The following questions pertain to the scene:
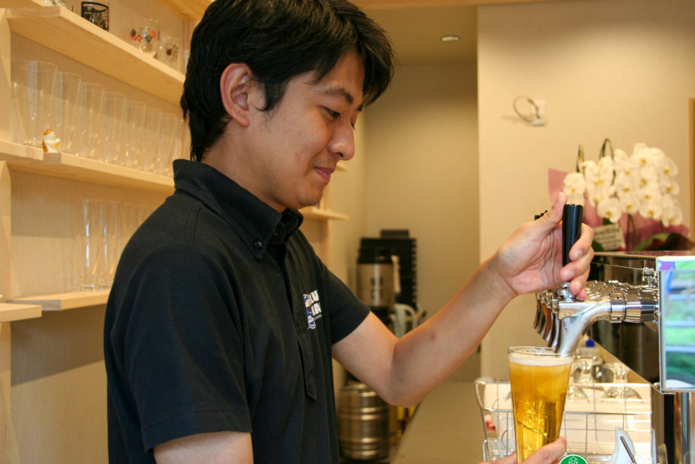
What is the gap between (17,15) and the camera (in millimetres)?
1400

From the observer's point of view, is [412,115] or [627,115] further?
[412,115]

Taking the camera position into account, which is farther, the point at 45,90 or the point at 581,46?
the point at 581,46

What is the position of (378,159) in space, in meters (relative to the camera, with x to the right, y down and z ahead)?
(0.27, -0.65, 6.03)

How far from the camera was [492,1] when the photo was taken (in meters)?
4.07

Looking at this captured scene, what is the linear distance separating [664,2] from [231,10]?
3.76 m

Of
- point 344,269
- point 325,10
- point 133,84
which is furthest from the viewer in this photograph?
point 344,269

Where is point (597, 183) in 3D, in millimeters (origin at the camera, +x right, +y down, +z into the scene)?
(922, -178, 2495)

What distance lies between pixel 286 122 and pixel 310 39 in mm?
128

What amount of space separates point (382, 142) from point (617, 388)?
4644 mm

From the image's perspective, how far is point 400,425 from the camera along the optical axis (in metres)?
4.92

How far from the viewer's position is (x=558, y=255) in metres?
1.08

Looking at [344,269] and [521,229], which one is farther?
[344,269]

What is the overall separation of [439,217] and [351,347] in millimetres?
4689

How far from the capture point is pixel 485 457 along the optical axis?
4.05 ft

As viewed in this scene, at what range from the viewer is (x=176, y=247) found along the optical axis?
80 centimetres

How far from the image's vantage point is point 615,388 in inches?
60.6

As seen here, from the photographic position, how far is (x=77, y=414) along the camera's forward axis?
5.83ft

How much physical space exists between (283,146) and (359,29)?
0.81 feet

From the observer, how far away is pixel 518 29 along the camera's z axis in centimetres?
411

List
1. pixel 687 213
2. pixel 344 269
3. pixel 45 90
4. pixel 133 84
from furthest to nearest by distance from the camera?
pixel 344 269
pixel 687 213
pixel 133 84
pixel 45 90

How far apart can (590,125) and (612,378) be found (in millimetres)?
2479

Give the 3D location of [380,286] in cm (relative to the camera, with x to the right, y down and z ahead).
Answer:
(25, 41, 506)
